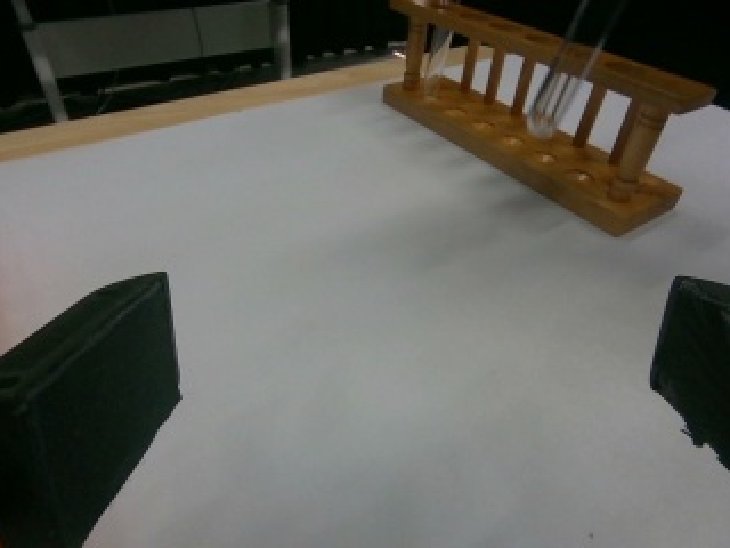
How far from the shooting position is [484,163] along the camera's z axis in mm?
363

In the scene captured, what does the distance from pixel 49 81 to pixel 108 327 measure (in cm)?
168.9

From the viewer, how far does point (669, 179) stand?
359 millimetres

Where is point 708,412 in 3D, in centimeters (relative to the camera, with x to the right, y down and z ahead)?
(5.3, 2.1, 7.5)

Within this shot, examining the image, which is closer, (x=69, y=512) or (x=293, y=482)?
(x=69, y=512)

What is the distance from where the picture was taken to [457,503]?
17.1 cm

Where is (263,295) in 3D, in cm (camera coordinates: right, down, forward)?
(-5.0, 1.1, 24.6)

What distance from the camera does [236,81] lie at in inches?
81.55

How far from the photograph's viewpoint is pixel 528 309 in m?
0.247

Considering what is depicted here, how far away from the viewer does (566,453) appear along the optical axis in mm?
188

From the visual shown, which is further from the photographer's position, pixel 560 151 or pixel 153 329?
pixel 560 151

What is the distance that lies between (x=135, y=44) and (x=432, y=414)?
1686mm

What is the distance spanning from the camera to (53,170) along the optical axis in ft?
1.073

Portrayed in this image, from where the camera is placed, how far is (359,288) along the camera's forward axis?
0.830 feet

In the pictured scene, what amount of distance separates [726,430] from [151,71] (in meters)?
2.242

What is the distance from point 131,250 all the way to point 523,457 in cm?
21.9

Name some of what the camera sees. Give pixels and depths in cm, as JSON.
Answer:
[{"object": "wooden rack", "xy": [569, 160], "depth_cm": 34.3}]

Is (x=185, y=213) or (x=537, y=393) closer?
(x=537, y=393)
